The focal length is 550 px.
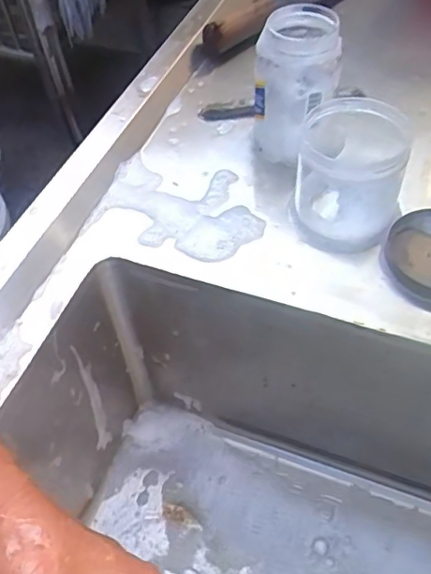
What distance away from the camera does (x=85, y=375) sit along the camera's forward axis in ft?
1.624

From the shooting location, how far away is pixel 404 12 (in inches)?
28.58

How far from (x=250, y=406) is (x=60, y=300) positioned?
261 millimetres

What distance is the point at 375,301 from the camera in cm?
42.9

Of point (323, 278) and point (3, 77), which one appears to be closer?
point (323, 278)

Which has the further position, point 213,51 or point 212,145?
point 213,51

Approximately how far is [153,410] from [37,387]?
0.810ft

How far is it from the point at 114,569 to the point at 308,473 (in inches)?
14.41

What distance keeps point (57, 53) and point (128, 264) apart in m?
1.223

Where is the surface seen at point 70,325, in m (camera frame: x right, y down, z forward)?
(-0.117, 0.031, 0.445)

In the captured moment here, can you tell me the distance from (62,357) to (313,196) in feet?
0.838

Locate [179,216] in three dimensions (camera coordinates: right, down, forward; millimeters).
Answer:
(-32, -62, 485)

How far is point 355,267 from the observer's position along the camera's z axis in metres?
0.447

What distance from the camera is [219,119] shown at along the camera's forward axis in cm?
57.0

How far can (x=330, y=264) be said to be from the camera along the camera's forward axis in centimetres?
45.1

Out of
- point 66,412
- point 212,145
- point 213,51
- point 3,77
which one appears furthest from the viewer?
point 3,77

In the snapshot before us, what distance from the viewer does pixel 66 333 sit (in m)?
0.443

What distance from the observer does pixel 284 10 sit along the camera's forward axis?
47.9cm

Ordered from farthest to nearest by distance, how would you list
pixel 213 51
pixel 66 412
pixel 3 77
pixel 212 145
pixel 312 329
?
pixel 3 77, pixel 213 51, pixel 212 145, pixel 66 412, pixel 312 329

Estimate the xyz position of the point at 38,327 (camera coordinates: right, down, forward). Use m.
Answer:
(-0.135, 0.031, 0.422)

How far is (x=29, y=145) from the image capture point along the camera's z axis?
1.690 meters

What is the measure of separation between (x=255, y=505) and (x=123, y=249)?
0.323 meters

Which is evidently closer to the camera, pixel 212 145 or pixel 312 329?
pixel 312 329
